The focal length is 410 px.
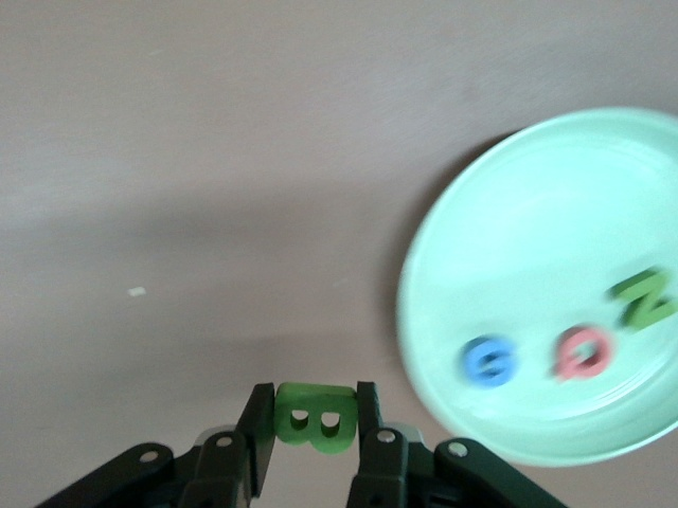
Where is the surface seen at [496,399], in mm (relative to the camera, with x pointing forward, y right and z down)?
(249, 95, 88)

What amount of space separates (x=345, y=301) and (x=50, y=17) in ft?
0.698

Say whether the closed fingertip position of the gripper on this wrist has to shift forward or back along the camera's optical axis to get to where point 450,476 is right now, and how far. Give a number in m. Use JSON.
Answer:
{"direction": "back", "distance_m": 0.062}

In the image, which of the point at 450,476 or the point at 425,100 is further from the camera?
the point at 425,100

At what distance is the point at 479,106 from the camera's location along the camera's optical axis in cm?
21.9

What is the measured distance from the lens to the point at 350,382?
0.826 ft

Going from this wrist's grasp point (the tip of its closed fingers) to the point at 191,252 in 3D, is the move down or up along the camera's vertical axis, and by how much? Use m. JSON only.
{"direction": "up", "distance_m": 0.062}

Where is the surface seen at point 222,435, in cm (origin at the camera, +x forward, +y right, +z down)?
(11.7, -3.4, 5.2)

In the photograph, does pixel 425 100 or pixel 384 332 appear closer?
pixel 425 100

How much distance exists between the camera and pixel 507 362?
0.241m

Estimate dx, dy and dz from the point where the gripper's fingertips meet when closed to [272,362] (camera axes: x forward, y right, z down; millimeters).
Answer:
(84, -31, 5)

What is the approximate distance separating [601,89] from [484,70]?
2.56 inches

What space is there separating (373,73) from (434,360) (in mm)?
163

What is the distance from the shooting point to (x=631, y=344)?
0.805 feet

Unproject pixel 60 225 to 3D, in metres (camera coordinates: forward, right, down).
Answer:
(0.227, -0.157, -0.017)

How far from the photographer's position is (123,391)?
0.249 meters

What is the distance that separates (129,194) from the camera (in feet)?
0.737

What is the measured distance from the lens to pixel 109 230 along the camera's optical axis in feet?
0.750

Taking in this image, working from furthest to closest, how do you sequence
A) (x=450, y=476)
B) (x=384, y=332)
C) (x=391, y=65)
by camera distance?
(x=384, y=332), (x=391, y=65), (x=450, y=476)

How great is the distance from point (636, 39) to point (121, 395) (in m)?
0.354

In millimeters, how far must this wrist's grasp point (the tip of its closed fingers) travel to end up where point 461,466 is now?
75

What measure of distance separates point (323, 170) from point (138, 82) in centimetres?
10.7

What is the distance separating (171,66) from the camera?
0.212 m

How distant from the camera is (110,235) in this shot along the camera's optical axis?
0.229 meters

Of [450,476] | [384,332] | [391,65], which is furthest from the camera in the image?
[384,332]

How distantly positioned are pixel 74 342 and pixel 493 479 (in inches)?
9.59

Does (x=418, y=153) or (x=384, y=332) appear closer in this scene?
(x=418, y=153)
